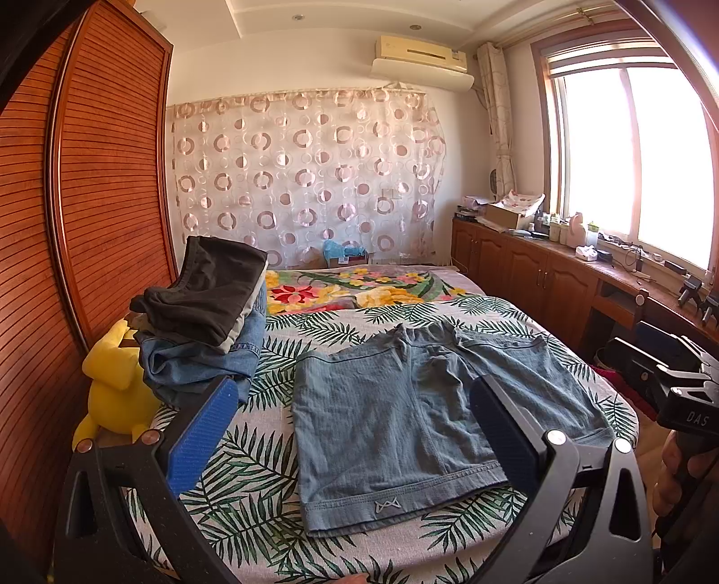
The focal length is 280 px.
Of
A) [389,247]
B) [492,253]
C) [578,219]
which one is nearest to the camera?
[578,219]

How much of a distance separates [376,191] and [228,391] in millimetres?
2196

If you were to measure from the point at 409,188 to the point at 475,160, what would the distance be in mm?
731

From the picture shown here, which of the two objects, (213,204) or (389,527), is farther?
(213,204)

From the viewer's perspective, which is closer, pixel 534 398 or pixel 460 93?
pixel 534 398

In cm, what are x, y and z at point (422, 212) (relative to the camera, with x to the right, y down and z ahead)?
(57.4, -73.8, 217.2)

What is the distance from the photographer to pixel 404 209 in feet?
7.062

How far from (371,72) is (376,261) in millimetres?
1597

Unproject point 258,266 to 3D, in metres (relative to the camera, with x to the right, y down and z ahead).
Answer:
(-0.156, -0.057, 0.440)

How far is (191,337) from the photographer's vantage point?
293 millimetres

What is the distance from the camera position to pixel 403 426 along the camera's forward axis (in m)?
0.289

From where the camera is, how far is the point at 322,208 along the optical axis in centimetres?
208.5

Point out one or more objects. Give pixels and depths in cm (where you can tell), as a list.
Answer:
- palm-leaf bedspread [252,472]: 23.2 cm
- yellow plush toy [115,387]

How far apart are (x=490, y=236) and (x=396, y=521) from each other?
1.980 metres

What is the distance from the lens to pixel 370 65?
1642 millimetres

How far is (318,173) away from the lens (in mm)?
1966

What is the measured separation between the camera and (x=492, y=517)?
17.4 cm

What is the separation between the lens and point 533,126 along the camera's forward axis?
57.95 inches
